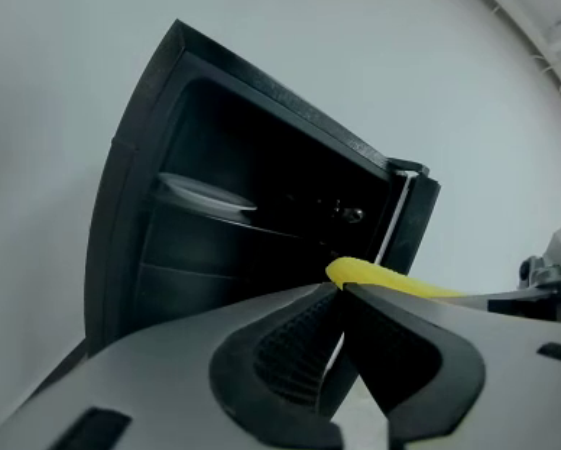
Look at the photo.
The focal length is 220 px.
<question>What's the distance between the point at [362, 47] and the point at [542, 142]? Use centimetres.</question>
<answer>173.5cm</answer>
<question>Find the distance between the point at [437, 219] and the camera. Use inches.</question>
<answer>38.7in</answer>
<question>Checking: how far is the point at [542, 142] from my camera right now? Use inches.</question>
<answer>33.5in</answer>
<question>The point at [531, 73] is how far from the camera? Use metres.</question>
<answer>0.691m</answer>
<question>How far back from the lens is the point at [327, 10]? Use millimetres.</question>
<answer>677mm</answer>
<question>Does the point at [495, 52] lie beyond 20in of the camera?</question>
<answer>Yes</answer>
